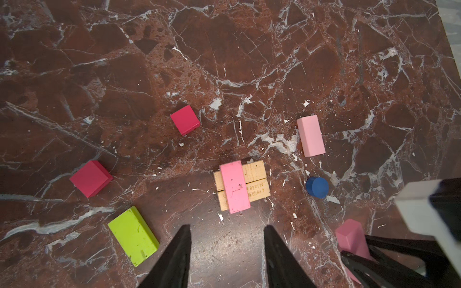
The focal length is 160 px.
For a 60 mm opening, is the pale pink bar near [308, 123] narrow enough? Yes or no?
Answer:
Yes
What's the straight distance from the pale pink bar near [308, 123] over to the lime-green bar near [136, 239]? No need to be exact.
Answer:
Approx. 286 mm
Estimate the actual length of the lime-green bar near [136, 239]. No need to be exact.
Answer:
Approx. 60 mm
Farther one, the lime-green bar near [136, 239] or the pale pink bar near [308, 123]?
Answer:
The pale pink bar
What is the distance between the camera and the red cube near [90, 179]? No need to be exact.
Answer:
Approx. 196 mm
